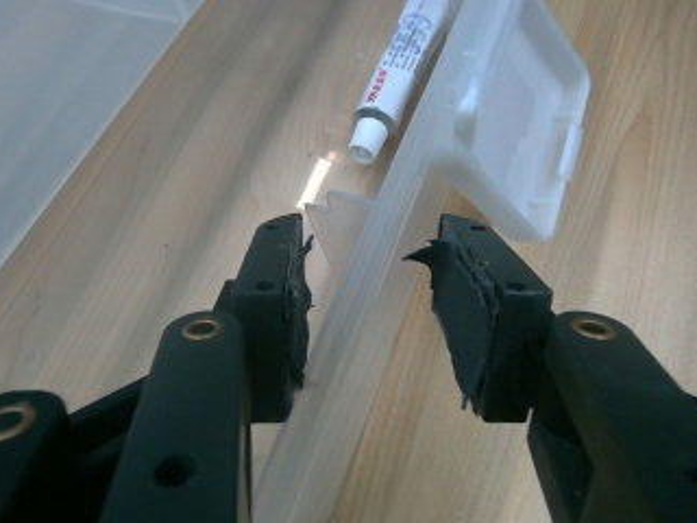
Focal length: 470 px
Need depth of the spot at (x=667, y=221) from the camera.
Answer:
0.194 meters
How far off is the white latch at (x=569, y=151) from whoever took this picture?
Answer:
0.151 meters
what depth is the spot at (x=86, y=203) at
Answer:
0.239 meters
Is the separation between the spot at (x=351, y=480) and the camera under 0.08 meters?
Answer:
No
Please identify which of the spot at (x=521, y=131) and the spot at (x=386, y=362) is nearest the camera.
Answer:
The spot at (x=521, y=131)
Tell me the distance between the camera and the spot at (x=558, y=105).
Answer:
0.157 meters
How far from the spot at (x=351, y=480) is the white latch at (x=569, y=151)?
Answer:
0.134 meters
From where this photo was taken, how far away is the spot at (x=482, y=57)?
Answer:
0.115 meters
